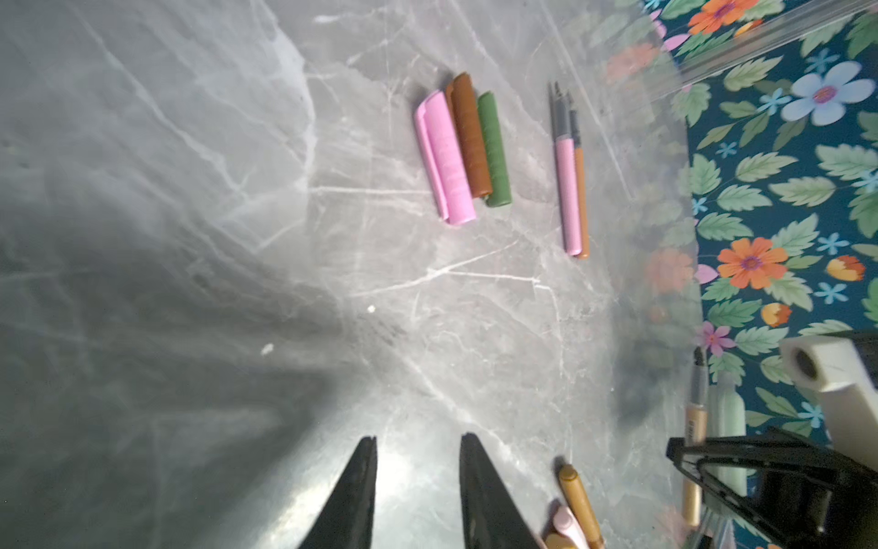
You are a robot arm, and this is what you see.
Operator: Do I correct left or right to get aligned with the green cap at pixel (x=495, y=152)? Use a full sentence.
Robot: For alignment with the green cap at pixel (x=495, y=152), the direction of travel is right.
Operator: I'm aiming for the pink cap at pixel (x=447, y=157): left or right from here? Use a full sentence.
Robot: From the hand's current position, the pink cap at pixel (x=447, y=157) is to the right.
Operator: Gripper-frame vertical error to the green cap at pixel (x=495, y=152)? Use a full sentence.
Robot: The gripper's vertical error to the green cap at pixel (x=495, y=152), expressed in its own frame, is 70 millimeters up.
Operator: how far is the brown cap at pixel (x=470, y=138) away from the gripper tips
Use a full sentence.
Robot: The distance separating the brown cap at pixel (x=470, y=138) from the fingertips is 134 millimeters.
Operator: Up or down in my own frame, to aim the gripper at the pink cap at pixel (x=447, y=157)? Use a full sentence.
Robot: In the end effector's frame, the vertical direction toward the pink cap at pixel (x=447, y=157) is up.
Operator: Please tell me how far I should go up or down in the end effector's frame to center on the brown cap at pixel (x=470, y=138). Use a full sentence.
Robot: The up/down move of the end effector in its own frame that lines it up with the brown cap at pixel (x=470, y=138) is 77 millimeters up.
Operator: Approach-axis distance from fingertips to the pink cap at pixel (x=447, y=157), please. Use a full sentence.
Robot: Depth-wise, along the approach, the pink cap at pixel (x=447, y=157) lies in front of the fingers by 90 millimeters.
